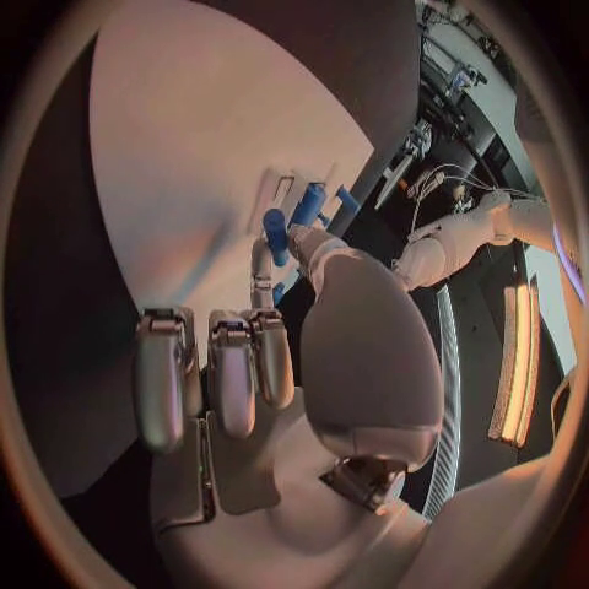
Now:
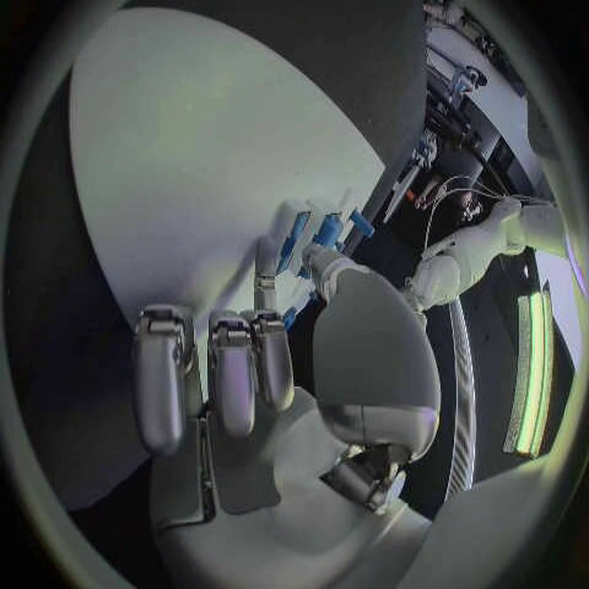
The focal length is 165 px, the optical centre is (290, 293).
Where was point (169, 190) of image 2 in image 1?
[166, 146]
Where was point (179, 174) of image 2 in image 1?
[175, 133]
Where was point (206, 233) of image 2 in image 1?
[196, 189]
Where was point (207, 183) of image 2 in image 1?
[199, 142]
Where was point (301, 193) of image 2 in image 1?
[286, 161]
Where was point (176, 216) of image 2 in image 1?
[170, 170]
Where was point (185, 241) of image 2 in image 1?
[177, 194]
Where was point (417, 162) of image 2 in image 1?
[411, 152]
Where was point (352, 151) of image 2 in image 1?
[338, 127]
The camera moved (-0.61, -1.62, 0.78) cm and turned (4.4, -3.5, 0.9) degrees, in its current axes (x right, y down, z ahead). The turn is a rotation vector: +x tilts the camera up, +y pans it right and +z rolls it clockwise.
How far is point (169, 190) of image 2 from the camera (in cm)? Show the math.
Same point in image 1: (166, 146)
Lens distortion: too large to triangulate
Depth by eye ~ 5.3 cm
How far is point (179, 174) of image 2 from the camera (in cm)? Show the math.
Same point in image 1: (175, 133)
Lens distortion: too large to triangulate
Depth by eye ~ 5.2 cm
